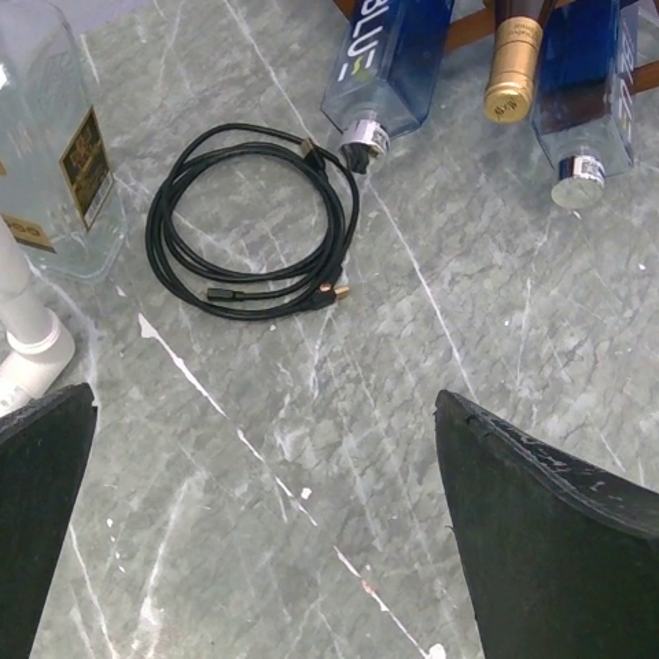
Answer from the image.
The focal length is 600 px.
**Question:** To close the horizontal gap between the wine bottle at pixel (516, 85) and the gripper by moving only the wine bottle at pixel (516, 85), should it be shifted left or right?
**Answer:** left

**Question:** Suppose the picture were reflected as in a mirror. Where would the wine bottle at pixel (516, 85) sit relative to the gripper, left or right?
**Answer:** left

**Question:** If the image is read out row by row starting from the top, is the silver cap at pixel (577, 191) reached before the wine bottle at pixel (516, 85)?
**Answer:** no

